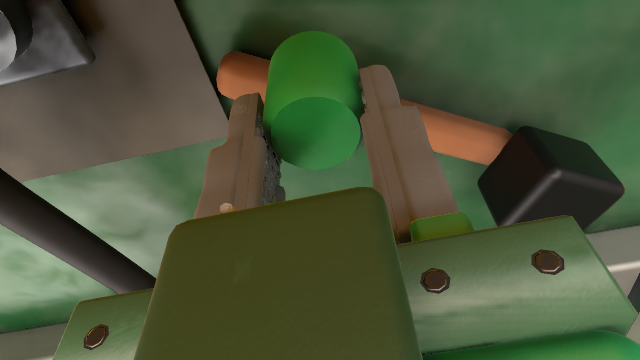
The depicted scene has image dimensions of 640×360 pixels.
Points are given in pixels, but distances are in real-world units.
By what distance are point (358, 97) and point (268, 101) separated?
0.03 meters

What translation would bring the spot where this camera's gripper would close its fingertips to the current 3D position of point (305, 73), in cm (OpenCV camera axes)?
(-0.3, -0.9, -2.3)

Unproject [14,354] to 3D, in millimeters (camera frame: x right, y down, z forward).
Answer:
(-271, 155, 367)

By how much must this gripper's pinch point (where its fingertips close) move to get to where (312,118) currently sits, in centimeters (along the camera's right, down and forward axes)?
(-0.1, 0.6, -2.3)

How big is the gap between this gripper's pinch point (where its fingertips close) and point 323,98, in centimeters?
2.8

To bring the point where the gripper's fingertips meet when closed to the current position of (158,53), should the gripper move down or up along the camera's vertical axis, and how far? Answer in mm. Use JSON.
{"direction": "up", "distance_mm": 39}

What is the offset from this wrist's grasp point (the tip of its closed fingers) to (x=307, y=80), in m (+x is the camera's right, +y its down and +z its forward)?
(-0.003, -0.005, -0.027)

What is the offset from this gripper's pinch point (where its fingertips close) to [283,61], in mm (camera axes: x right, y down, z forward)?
(-12, -16, -10)

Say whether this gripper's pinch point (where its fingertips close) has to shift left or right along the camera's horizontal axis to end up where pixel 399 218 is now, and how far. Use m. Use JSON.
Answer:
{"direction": "right", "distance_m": 0.019}

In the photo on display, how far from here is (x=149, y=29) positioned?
0.20 meters

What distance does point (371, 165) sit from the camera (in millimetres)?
109

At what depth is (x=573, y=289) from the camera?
2.43 inches

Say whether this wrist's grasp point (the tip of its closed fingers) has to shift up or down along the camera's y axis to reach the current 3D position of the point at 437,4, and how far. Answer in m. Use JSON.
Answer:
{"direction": "up", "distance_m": 0.062}

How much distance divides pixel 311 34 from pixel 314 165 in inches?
1.95

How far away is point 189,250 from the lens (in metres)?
0.06

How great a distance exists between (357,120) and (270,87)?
3.3 cm

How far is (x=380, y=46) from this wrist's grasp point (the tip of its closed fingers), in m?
0.08

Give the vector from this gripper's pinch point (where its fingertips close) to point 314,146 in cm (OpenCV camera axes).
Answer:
(-0.1, 1.4, -1.5)

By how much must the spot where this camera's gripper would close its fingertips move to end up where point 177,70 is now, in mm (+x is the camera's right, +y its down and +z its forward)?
(-74, -32, 63)

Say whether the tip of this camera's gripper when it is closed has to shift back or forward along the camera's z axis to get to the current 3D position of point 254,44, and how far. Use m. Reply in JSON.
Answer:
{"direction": "forward", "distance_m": 0.059}
